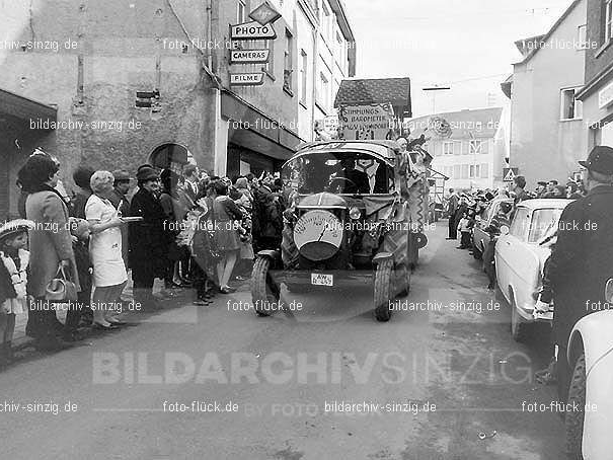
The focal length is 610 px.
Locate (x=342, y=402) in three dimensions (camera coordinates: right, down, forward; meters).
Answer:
(0.29, 1.35, 4.77)

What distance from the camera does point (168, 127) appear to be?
42.3ft

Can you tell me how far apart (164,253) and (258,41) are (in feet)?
27.4

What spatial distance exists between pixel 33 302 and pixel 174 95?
7.73 m

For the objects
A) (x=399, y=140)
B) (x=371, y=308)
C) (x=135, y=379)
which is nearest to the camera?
(x=135, y=379)

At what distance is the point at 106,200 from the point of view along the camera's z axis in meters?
6.91

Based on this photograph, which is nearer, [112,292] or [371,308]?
[112,292]

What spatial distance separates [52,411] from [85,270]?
7.88 feet

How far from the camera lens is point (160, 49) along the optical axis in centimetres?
1268

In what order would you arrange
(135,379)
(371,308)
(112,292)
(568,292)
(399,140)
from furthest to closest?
1. (399,140)
2. (371,308)
3. (112,292)
4. (135,379)
5. (568,292)

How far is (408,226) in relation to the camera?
377 inches

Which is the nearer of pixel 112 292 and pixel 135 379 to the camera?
pixel 135 379

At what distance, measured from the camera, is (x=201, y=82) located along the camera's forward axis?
12.9 meters

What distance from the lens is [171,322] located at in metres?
7.34

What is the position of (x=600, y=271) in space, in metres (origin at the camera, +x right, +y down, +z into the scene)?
(2.02, 0.28, 4.17)

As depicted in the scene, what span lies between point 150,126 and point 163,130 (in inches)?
10.9

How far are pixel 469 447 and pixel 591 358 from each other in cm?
111

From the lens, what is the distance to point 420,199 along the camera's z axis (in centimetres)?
1272

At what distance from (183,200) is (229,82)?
224 inches

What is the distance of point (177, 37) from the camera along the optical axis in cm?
1280

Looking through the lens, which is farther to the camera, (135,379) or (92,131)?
(92,131)

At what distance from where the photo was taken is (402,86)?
58.8 ft

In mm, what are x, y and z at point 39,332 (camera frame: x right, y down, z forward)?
(-2655, 1021, 6092)
